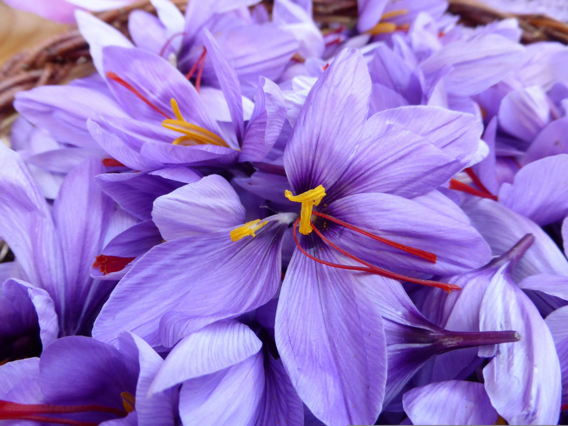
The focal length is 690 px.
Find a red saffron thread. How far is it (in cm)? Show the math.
Pixel: (367, 265)
Edge pixels: (294, 239), (459, 289)
Size in pixels = √((459 − 294)² + (289 − 239)²) = 172 px
Actual size ≈ 3.0 cm
Depth = focal length × actual size ÷ size in pixels = 690 × 3.0 ÷ 172 = 12.0 cm
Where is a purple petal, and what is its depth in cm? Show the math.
Pixel: (193, 282)
Edge pixels: (95, 324), (279, 251)
Size in pixels = √((279 − 95)² + (324 − 251)²) = 198 px
Actual size ≈ 3.5 cm
Depth = focal length × actual size ÷ size in pixels = 690 × 3.5 ÷ 198 = 12.2 cm
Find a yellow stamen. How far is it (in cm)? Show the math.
Pixel: (191, 130)
Edge pixels: (168, 119), (229, 147)
Size in pixels = √((229 − 168)² + (147 − 119)²) = 67 px
Actual size ≈ 1.4 cm
Depth = focal length × actual size ÷ size in pixels = 690 × 1.4 ÷ 67 = 14.4 cm
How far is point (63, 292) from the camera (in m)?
0.137
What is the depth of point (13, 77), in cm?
17.7
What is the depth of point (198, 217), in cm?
12.0
